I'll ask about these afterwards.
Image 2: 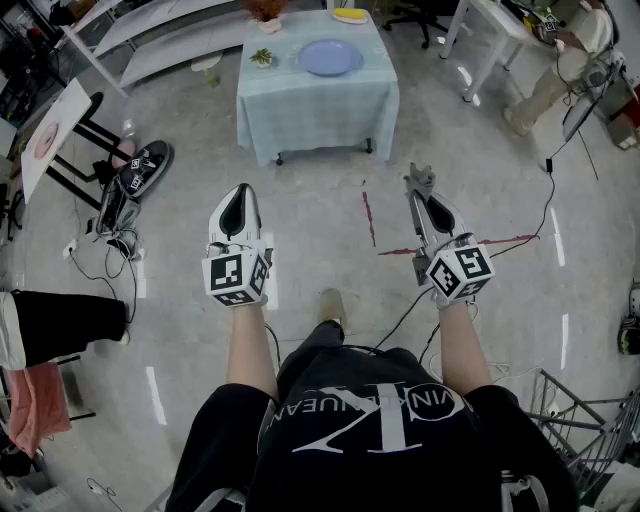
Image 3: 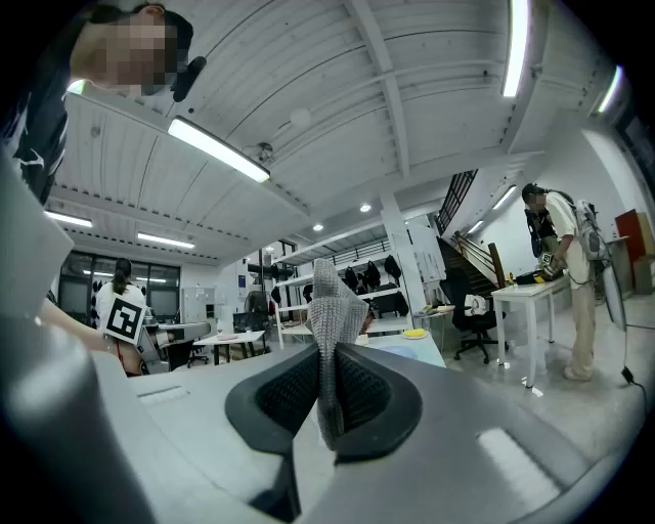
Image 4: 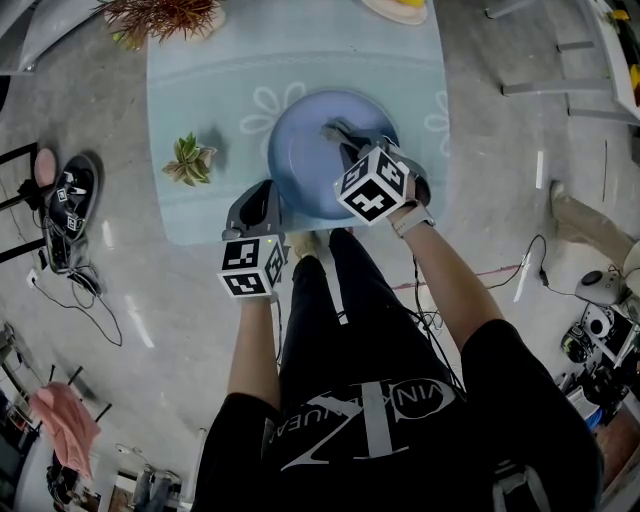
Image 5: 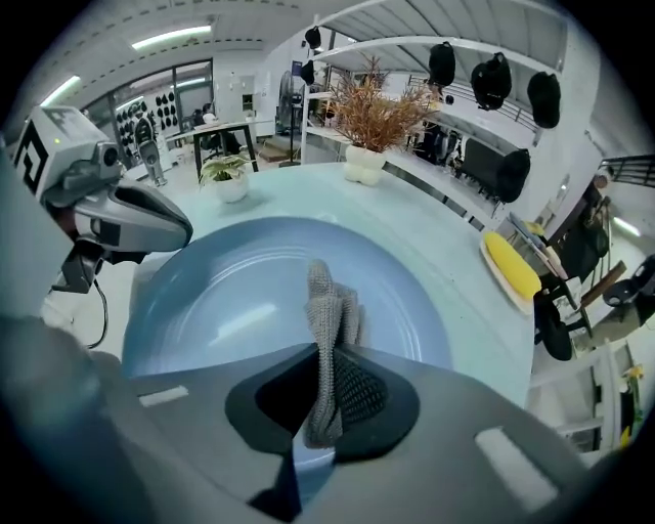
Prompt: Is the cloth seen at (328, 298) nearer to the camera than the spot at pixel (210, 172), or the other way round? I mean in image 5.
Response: Closer: the cloth seen at (328, 298)

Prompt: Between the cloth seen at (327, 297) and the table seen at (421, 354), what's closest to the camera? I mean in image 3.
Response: Should be the cloth.

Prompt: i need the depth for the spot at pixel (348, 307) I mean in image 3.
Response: The depth is 11.5 centimetres.

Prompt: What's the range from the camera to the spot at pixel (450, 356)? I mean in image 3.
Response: Close to 151.5 centimetres.

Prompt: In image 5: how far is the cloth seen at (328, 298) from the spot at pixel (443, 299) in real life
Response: It's about 15.2 centimetres.

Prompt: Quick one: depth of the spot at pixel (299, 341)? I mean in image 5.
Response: 11.4 centimetres or so.

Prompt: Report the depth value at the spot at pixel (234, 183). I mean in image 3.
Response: Close to 197.7 centimetres.

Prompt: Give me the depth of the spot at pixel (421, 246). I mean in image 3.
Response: It's about 367.5 centimetres away.

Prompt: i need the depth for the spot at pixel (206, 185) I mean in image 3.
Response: It's about 183.0 centimetres away.

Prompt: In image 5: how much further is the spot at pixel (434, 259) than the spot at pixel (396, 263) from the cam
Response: My estimate is 6.1 centimetres.

